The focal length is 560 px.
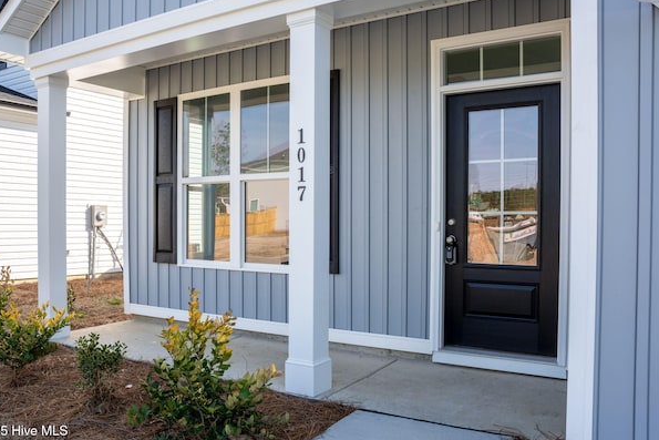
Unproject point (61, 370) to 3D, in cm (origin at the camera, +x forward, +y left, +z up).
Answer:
(415, 201, -113)

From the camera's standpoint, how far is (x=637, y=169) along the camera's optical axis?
2344 millimetres

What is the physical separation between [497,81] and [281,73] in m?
1.97

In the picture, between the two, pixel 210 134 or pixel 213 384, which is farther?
pixel 210 134

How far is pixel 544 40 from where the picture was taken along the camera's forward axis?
3.91 metres

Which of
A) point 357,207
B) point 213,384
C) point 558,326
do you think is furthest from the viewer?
point 357,207

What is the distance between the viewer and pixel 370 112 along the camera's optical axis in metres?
4.58

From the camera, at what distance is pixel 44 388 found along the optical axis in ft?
12.2

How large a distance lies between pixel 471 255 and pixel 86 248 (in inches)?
324

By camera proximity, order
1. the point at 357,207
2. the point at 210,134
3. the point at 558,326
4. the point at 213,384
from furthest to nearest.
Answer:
the point at 210,134, the point at 357,207, the point at 558,326, the point at 213,384

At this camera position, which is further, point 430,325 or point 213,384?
point 430,325

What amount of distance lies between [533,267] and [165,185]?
380cm

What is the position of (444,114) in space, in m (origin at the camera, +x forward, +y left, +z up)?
(4.25, -0.88, 0.80)

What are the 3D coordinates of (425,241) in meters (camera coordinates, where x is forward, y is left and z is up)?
(4.30, -0.74, -0.16)

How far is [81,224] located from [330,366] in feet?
26.1

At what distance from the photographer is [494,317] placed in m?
4.15

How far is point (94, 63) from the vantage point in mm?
4675

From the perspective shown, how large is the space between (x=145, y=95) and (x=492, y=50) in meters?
3.77

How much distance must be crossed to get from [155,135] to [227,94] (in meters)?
1.06

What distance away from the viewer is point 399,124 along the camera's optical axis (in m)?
4.42

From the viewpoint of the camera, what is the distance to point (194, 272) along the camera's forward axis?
5.69 meters

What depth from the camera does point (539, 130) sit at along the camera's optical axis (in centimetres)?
395

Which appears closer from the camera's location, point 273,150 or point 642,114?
point 642,114
